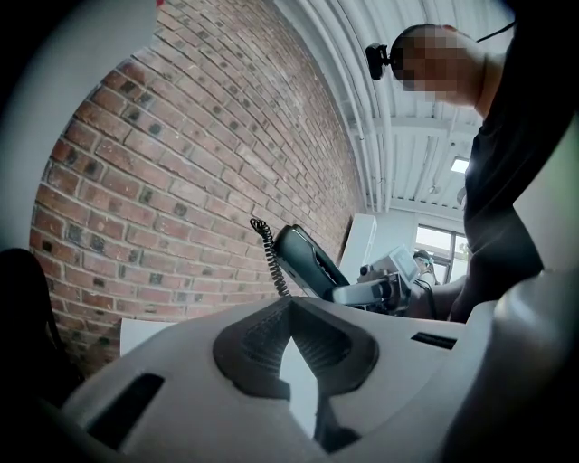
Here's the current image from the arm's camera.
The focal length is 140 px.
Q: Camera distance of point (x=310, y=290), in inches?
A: 7.2 in
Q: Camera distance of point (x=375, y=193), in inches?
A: 83.2 in
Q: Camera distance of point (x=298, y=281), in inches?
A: 7.4 in
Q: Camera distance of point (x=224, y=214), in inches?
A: 19.0 in
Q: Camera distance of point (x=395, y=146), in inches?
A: 57.1 in
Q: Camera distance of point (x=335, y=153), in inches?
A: 43.6 in
